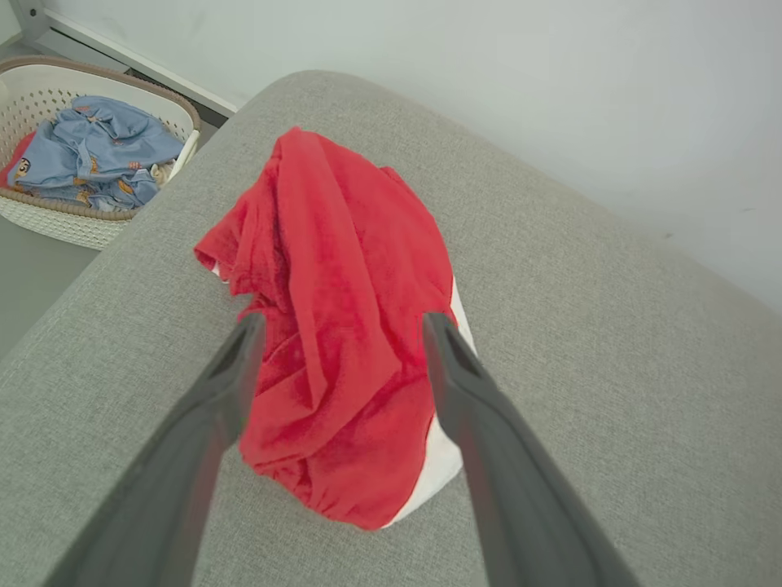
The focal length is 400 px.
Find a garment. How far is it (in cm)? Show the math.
Location: (340, 325)
Edges: (294, 127), (387, 526)
Size in pixels = √((387 - 294)² + (526 - 127)²) = 410 px
Actual size ≈ 21.2 cm
Distance from the camera = focal length × actual size / size in pixels = 400 × 21.2 / 410 = 20.7 cm
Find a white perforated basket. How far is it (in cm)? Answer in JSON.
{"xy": [60, 225], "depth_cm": 50.1}
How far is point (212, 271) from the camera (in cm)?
24.5
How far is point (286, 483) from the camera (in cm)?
18.9
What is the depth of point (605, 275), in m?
0.312
